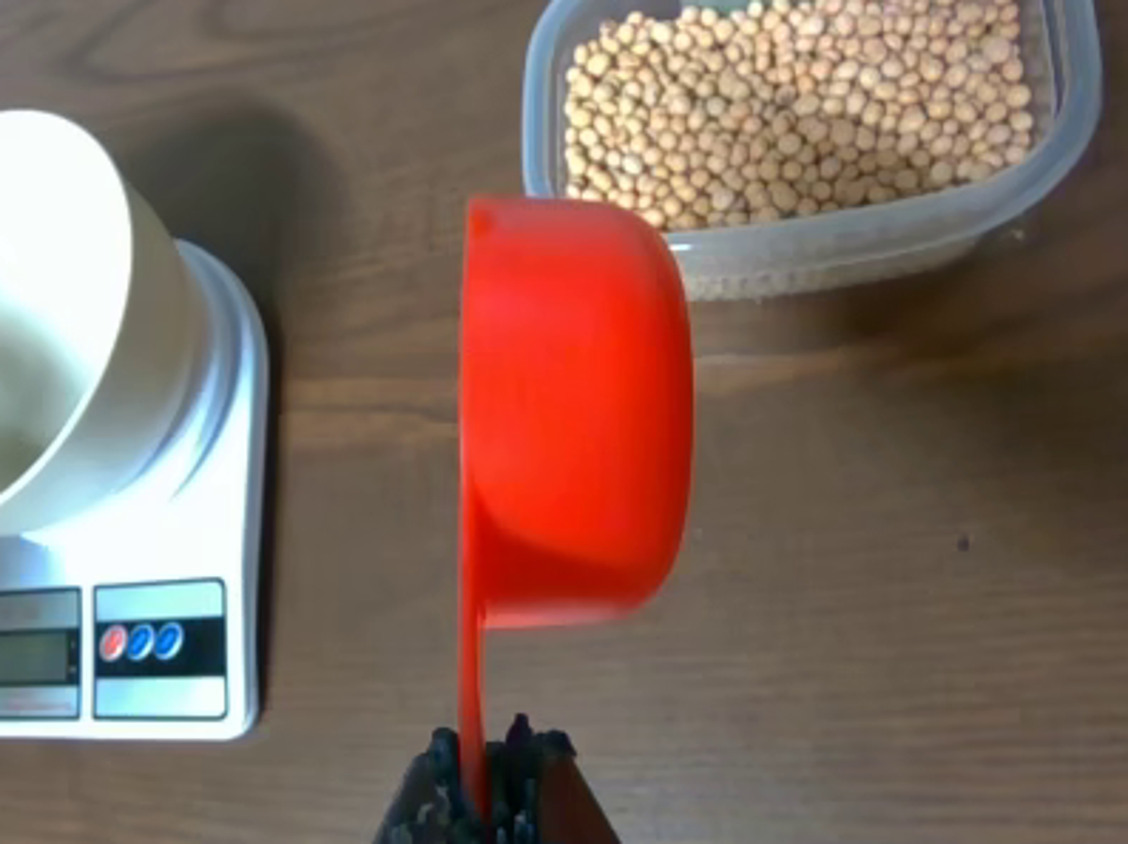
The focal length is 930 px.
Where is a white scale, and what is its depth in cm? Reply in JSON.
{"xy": [106, 603], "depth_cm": 37.9}
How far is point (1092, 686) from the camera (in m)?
0.266
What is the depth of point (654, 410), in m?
0.099
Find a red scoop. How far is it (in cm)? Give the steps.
Pixel: (578, 393)
Edge pixels: (460, 505), (684, 507)
Apparent size = √((684 - 460)² + (507 - 505)²) = 224 px
Real size ≈ 2.5 cm
Distance from the camera = focal length · real size / apparent size = 930 · 2.5 / 224 = 10.4 cm
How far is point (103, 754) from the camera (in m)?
0.387
